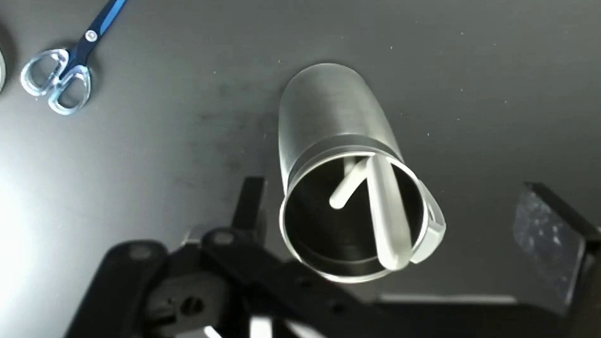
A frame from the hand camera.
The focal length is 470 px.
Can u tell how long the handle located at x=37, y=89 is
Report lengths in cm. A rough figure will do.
6
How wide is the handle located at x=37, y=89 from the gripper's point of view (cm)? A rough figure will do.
3
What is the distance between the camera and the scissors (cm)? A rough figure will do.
46
